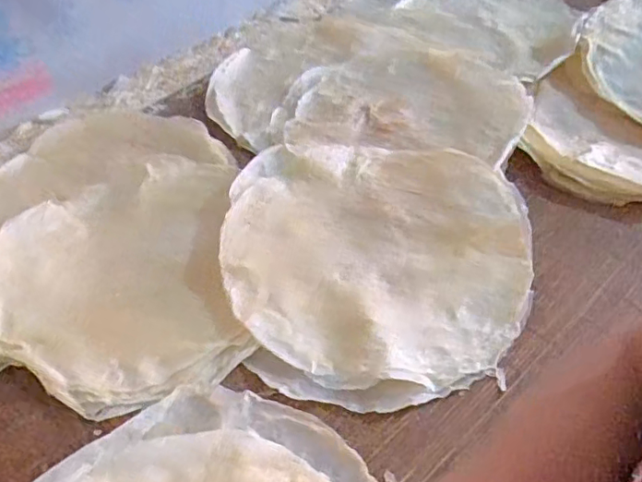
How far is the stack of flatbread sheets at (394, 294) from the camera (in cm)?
61.6
